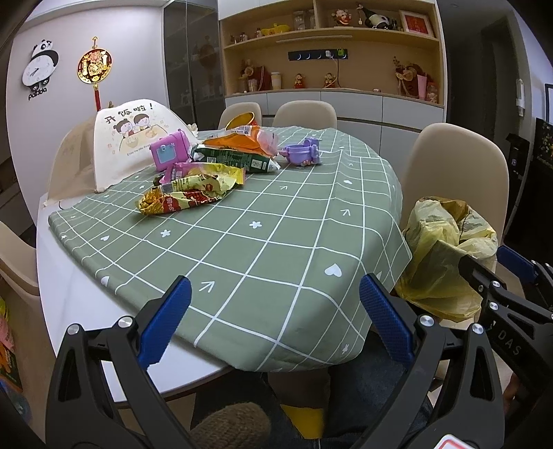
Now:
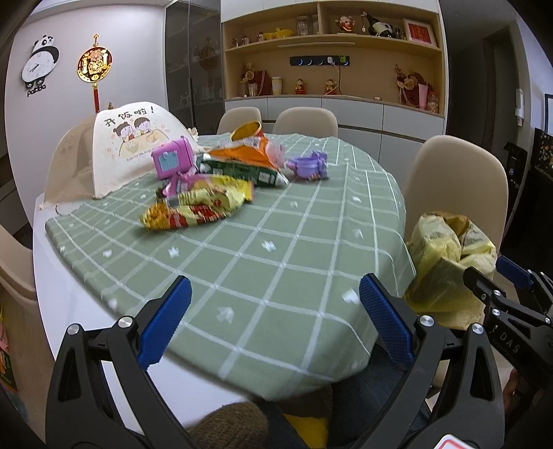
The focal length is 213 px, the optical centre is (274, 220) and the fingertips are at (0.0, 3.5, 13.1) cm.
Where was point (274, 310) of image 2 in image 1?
[254, 281]
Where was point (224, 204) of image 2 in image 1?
[215, 188]
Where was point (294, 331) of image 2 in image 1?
[272, 302]
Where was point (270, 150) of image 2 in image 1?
[262, 138]
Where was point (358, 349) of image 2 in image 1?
[347, 330]
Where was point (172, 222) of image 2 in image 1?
[165, 206]
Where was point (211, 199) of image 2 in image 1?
[203, 183]
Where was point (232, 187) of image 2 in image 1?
[224, 173]
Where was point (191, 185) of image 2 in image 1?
[185, 172]
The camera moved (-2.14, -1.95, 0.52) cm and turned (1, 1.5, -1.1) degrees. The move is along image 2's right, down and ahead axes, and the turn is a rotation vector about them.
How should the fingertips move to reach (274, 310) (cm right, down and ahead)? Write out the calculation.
Match in image 1: (254, 281)
Lens distortion: small
Without the rotation = (254, 281) rotated by (-1, -1.5, 1.1) degrees = (247, 285)
Disparity in x = 247 - 274 = -27 px
Pixels from centre = 247 - 274 = -27 px
Depth = (focal length × move right - pixels from centre × move ahead) / disparity = (213 × (-2.14) - (-27) × 0.52) / (-27) = (-455.82 - (-14.04)) / (-27) = -441.78 / (-27) = 16.4 cm
Right of the camera ≈ 0.0 cm
Down from the camera ≈ 7.4 cm
From the fingertips = (right, down, depth) - fingertips = (0.0, 7.4, 16.4) - (0.0, 3.5, 13.1) = (0.0, 3.9, 3.3) cm
Is that point where the fingertips would close? no
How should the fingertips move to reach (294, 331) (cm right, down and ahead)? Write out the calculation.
Match in image 1: (272, 302)
Lens distortion: too large to triangulate
Estimated depth ≈ 14.3 cm
Right of the camera ≈ 1.5 cm
Down from the camera ≈ 8.3 cm
From the fingertips = (right, down, depth) - fingertips = (1.5, 8.3, 14.3) - (0.0, 3.5, 13.1) = (1.5, 4.8, 1.2) cm
Is that point where the fingertips would close? no
